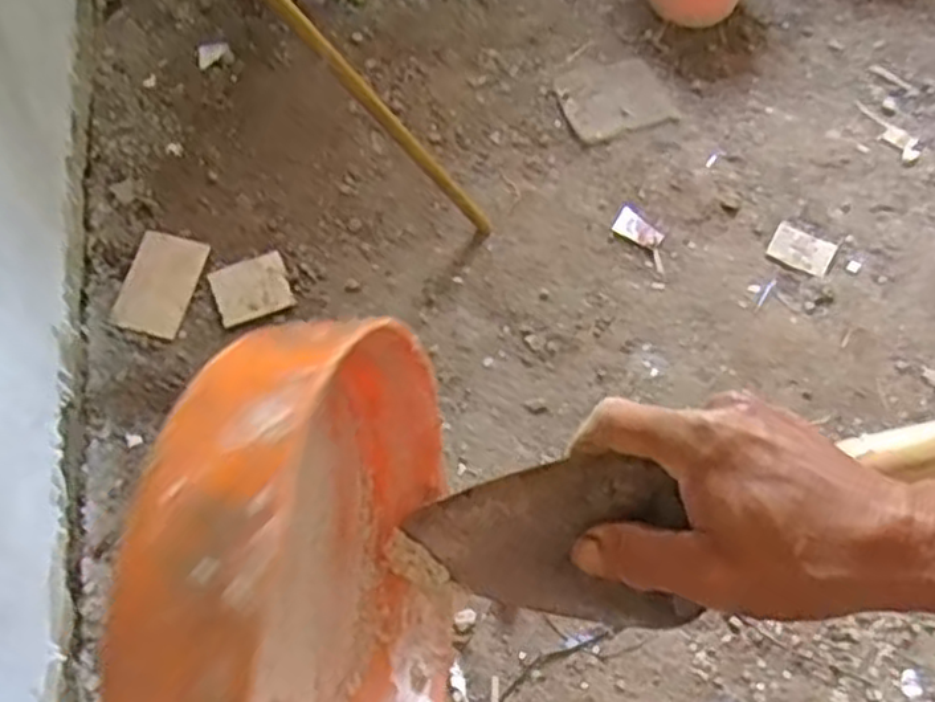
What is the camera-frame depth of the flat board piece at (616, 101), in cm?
169.9
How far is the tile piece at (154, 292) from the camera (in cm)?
157.0
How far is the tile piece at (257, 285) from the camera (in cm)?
156.8
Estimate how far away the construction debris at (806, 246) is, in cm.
156.5
